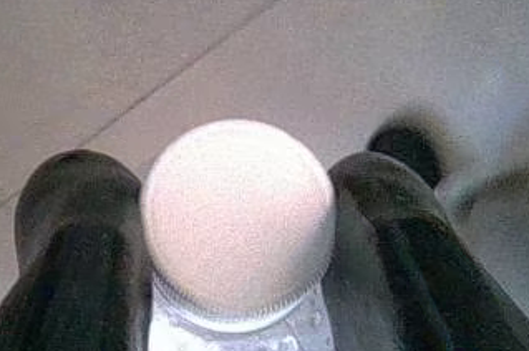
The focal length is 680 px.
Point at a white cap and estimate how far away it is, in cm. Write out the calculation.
Pixel: (237, 199)
Edge pixels: (237, 120), (237, 328)
Apparent size = 328 − 120 = 208 px
Physical size ≈ 2.7 cm
Distance from the camera = focal length × physical size ÷ apparent size = 680 × 2.7 ÷ 208 = 8.8 cm
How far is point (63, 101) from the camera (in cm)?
65.0
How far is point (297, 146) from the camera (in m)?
0.09
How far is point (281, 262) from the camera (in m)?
0.09
